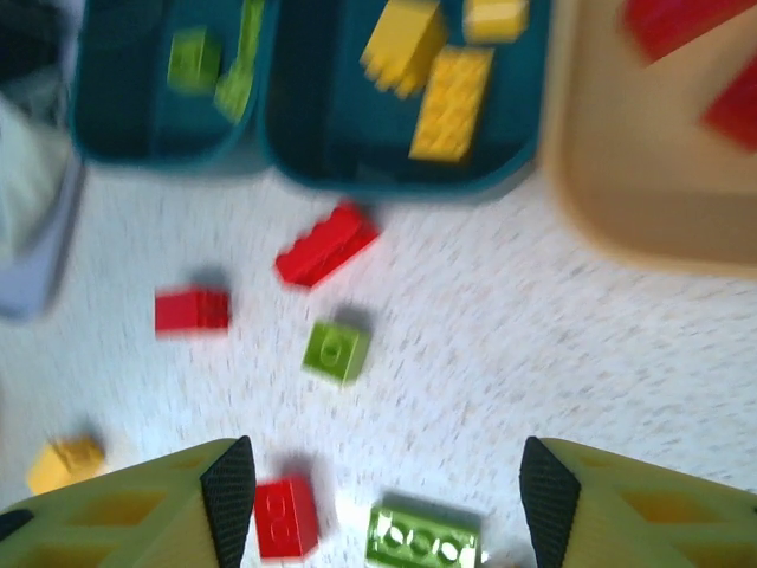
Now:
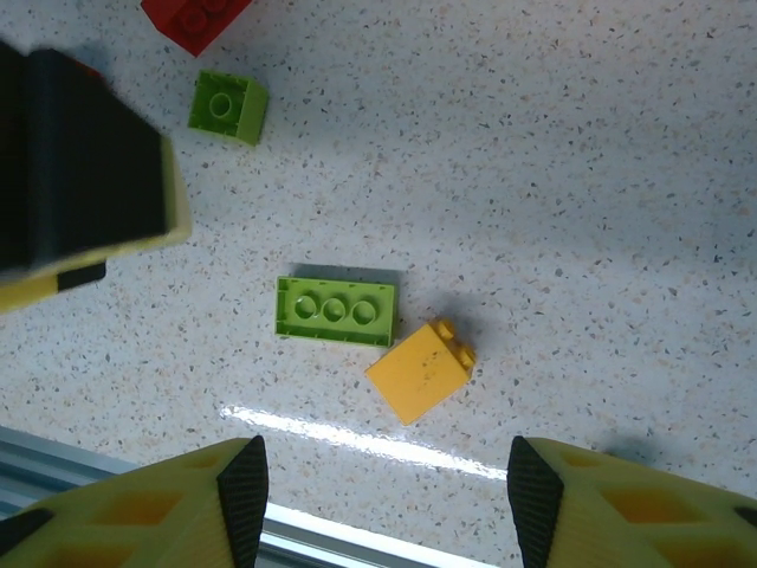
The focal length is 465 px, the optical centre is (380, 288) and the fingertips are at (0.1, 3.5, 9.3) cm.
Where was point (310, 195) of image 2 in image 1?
[401, 430]
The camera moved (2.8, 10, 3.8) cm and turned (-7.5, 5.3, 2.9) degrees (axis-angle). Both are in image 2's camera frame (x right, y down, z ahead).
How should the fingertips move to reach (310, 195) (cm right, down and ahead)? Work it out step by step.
In image 1: (401, 430)
Lens distortion: small
Corrected for the turn = (401, 430) rotated by (7.5, -5.3, -2.9) degrees = (363, 365)
Shift in y = 365 − 195 = 170 px
Pixels from centre = 365 − 288 = 77 px
Depth = (focal length × move down − pixels from centre × move ahead) ÷ shift = (465 × 10 − 77 × 3.8) ÷ 170 = (4650 − 292.6) ÷ 170 = 4357.4 ÷ 170 = 25.6 cm
Right of the camera = (x − centre x) × depth ÷ focal length = (310 − 380) × 25.6 ÷ 465 = -3.9 cm
Down from the camera = (y − centre y) × depth ÷ focal length = (195 − 288) × 25.6 ÷ 465 = -5.1 cm
Offset = (right, down, depth) − fingertips = (-3.9, -5.1, 25.6) − (0.1, 3.5, 9.3) = (-4.0, -8.6, 16.3) cm
Would closing now pinch that exact spot? no
